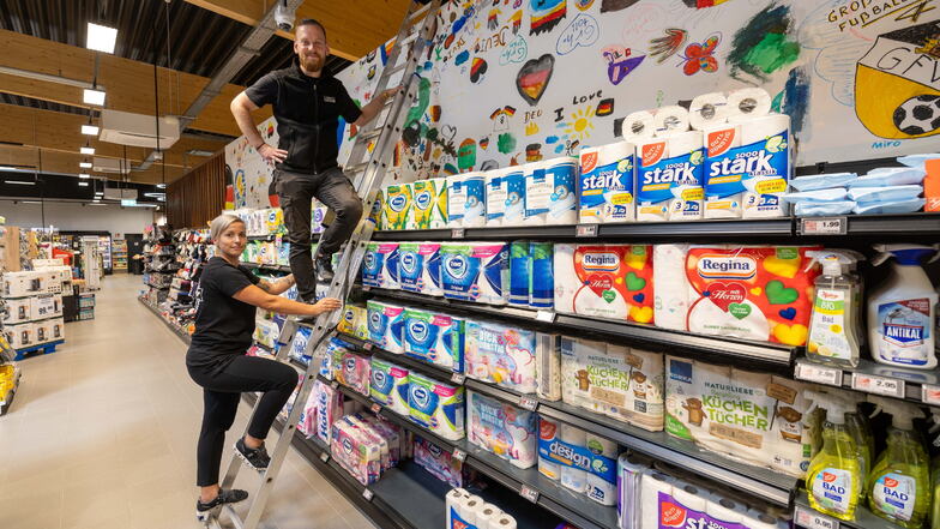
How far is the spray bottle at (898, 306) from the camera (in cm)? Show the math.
Edge pixels: (908, 244), (901, 367)
Physical span ≈ 31.5 cm
Span in the image = √((908 - 901)² + (367 - 244)²) = 123 px
Focal length ≈ 420 px
Distance from the camera = focal length × physical span / span in the image = 420 × 31.5 / 123 = 107.6 cm
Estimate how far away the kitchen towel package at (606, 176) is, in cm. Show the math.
Edge pixels: (606, 144), (606, 222)
Physical span ≈ 28.6 cm
Span in the image = 222 - 144 = 78 px
Distance from the camera = focal length × physical span / span in the image = 420 × 28.6 / 78 = 154.0 cm
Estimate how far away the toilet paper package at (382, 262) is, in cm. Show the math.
Edge pixels: (382, 242), (382, 288)
Physical span ≈ 29.2 cm
Span in the image = 288 - 242 = 46 px
Distance from the camera = focal length × physical span / span in the image = 420 × 29.2 / 46 = 266.6 cm
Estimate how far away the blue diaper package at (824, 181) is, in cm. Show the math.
Edge pixels: (790, 184), (857, 178)
Physical span ≈ 17.5 cm
Span in the image = √((857 - 790)² + (184 - 178)²) = 67 px
Distance from the camera = focal length × physical span / span in the image = 420 × 17.5 / 67 = 109.7 cm
